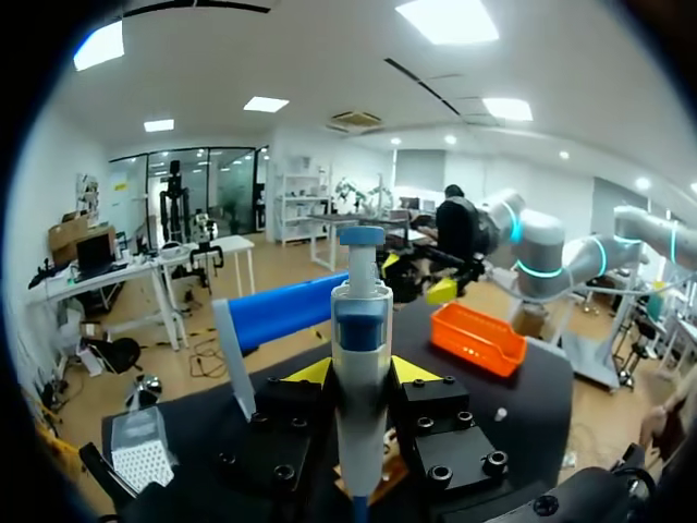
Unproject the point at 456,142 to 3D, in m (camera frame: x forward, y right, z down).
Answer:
(4.078, 2.098, -2.775)

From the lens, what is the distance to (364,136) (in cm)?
467.9

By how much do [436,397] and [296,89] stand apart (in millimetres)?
3521

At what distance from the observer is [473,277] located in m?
0.30

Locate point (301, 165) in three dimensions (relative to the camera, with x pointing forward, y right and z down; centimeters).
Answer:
(446.0, -123.5, -227.4)

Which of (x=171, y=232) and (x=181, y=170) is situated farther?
(x=181, y=170)

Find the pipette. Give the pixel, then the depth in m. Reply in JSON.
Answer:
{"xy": [362, 327], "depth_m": 0.090}

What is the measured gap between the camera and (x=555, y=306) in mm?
2325

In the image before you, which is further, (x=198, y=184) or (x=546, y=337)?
(x=198, y=184)

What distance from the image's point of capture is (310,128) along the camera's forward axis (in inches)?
170.16

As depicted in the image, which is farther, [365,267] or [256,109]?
[256,109]

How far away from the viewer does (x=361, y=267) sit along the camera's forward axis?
3.70 inches

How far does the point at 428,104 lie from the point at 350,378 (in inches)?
147.09

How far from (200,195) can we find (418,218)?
4996mm

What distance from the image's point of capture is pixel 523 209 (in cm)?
38.5

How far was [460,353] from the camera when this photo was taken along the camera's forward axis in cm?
58.5

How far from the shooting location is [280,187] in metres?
4.39

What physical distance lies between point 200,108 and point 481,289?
5.21m
